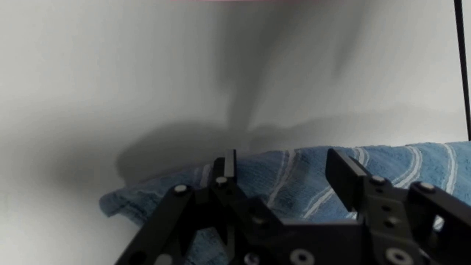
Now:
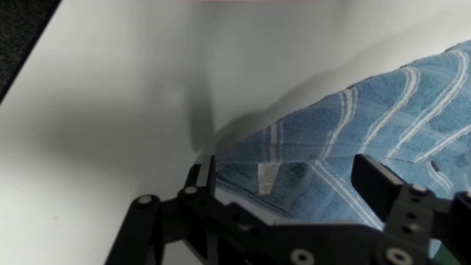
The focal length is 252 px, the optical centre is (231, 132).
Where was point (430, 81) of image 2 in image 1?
[376, 168]
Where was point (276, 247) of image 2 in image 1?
on the gripper
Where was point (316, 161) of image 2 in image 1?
hidden
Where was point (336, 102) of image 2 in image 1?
[276, 160]
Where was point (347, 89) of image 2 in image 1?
[291, 151]
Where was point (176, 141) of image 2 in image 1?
[80, 147]
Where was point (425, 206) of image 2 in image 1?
on the gripper
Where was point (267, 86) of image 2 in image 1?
[201, 122]
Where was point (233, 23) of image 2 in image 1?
[174, 50]
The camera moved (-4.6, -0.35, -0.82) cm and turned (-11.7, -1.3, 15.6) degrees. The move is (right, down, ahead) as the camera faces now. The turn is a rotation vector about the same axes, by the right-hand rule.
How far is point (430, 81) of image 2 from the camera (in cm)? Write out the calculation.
Same point in image 1: (376, 168)
Lens distortion: small
With the camera's turn undone = (376, 168) rotated by (11.7, 1.3, -15.6) degrees = (382, 75)
Shift in x = 382 - 430 = -48 px
Pixels from centre = 382 - 231 = 151 px
Depth = (focal length * move right - pixels from centre * move ahead) / shift = (252 * (-4.6) - 151 * (-0.82)) / (-48) = (-1159.2 - (-123.82)) / (-48) = -1035.38 / (-48) = 21.6 cm
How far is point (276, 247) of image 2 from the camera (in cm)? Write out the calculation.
Same point in image 1: it moves with the camera, so can't triangulate
Estimated depth ≈ 7.5 cm
